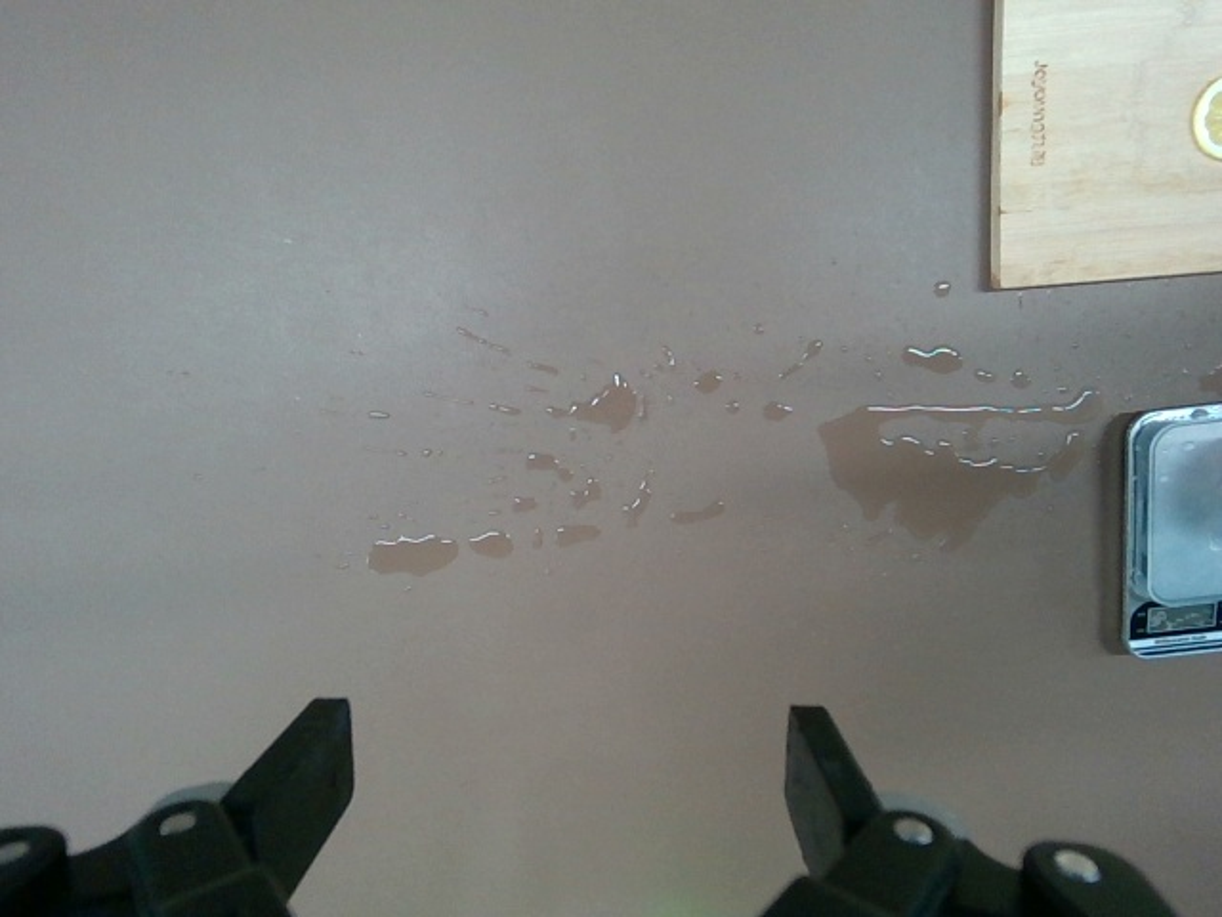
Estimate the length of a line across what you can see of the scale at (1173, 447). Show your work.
Actual size ≈ 20.1 cm
Edge pixels: (1172, 409), (1172, 654)
Size in pixels = 654 − 409 = 245 px
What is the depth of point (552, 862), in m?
0.654
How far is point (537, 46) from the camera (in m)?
0.524
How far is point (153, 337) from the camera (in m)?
0.563
